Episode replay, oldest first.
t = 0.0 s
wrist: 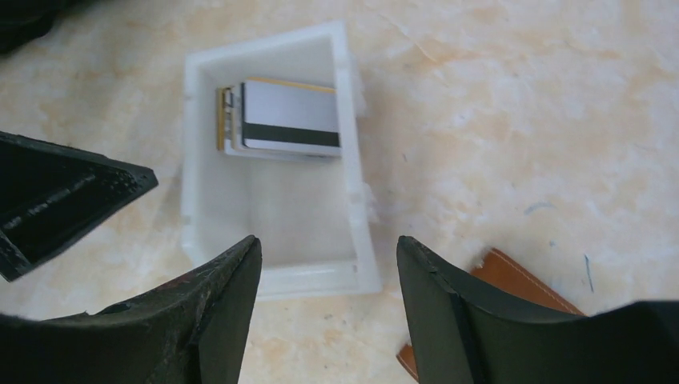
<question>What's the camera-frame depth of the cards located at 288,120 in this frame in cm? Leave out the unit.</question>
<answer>26.3</answer>
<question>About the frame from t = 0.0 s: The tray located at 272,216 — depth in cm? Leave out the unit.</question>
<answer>29.5</answer>
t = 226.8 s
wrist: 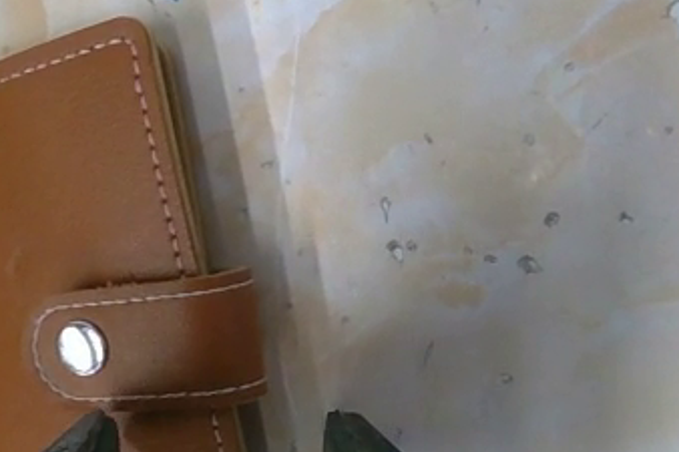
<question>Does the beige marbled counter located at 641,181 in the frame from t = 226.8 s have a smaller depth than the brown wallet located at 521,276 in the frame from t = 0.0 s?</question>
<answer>Yes.</answer>
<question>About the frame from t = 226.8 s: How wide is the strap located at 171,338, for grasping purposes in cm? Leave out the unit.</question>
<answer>2.2</answer>
